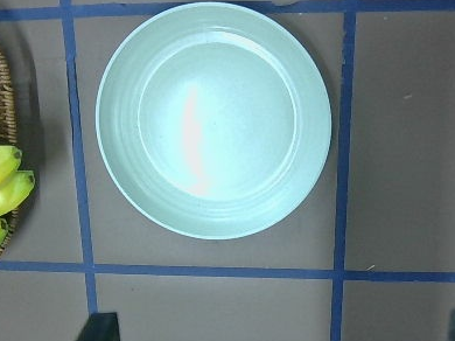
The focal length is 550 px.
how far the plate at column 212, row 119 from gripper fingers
About 331mm straight-line.
